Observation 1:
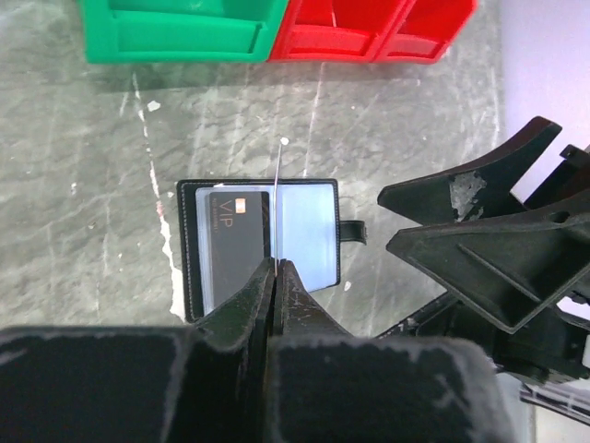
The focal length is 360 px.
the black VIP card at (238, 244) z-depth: 27.9cm.
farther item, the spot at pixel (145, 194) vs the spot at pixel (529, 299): The spot at pixel (145, 194).
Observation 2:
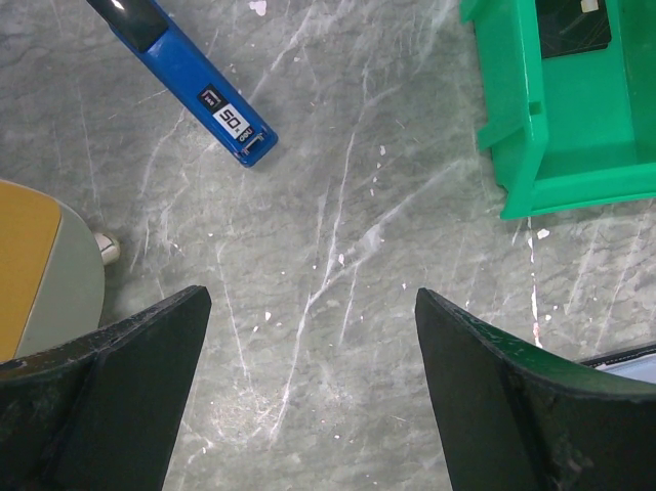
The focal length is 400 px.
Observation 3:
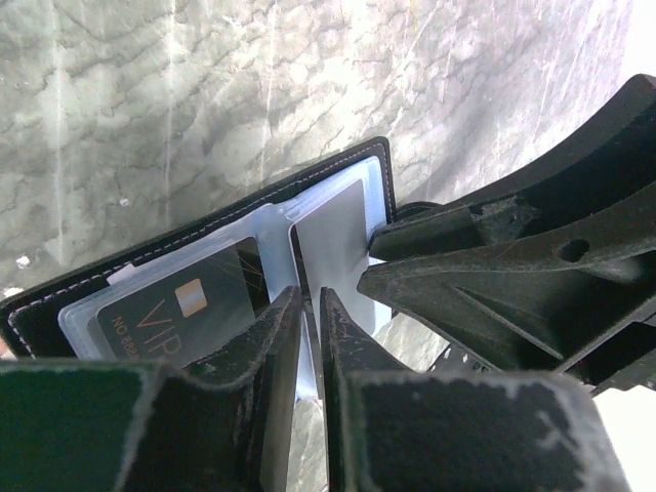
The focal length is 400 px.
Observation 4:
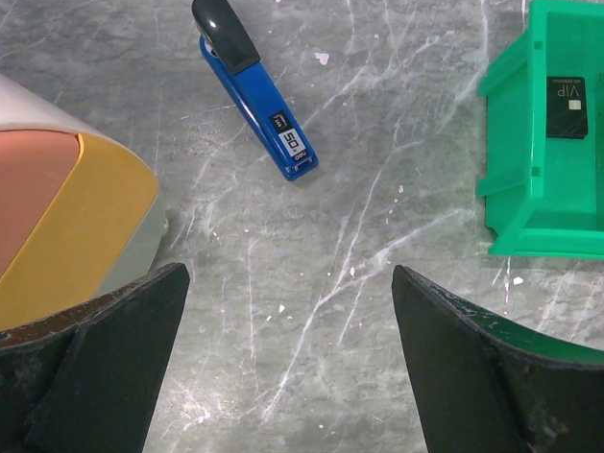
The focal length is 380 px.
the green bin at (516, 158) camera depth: 27.8cm.
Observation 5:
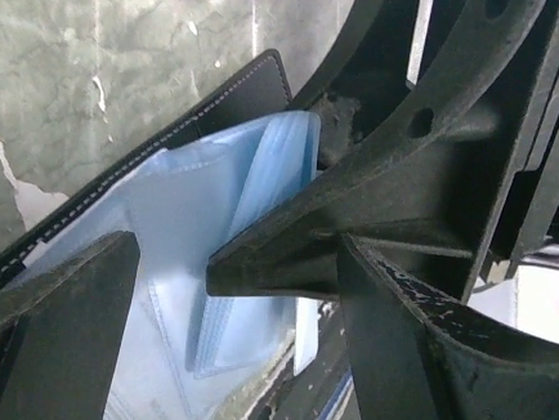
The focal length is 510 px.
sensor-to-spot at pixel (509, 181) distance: 13.5cm.
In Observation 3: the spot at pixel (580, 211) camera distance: 15.5cm.
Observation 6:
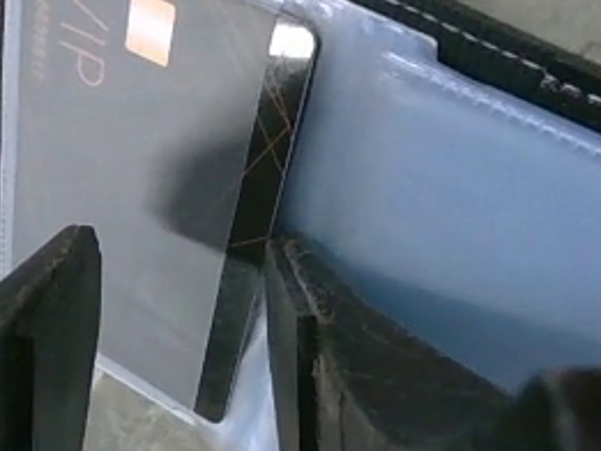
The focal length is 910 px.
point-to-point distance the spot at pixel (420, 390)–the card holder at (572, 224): 4.7cm.
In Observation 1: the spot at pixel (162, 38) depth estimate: 20.6cm.
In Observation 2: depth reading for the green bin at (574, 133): 28.1cm.
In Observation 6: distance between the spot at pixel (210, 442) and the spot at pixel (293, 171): 7.5cm.
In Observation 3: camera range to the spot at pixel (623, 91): 14.1cm.
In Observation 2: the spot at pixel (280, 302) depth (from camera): 29.1cm.
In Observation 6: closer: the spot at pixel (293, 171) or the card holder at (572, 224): The card holder at (572, 224).
